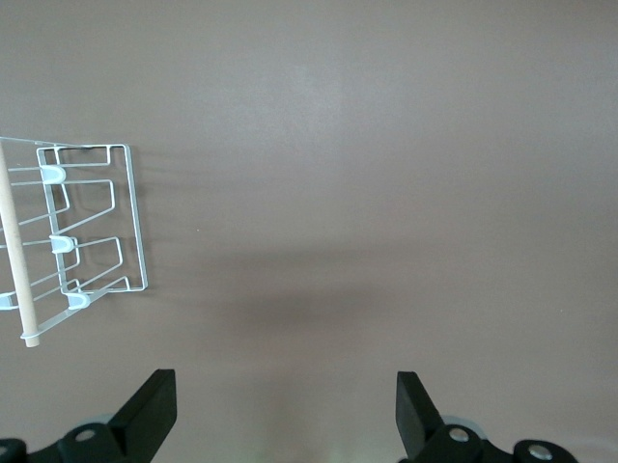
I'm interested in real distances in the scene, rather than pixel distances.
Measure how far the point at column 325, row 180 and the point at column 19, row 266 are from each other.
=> ~40.1 centimeters
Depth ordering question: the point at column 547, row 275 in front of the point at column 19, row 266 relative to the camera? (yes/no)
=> no
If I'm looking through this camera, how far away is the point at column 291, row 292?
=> ~60.7 centimeters
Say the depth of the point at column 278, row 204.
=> ~57.7 centimeters
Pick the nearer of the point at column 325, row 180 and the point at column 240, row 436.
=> the point at column 325, row 180
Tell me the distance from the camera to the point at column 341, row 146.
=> ~56.1 centimeters
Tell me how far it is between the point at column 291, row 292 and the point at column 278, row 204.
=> ~14.4 centimeters
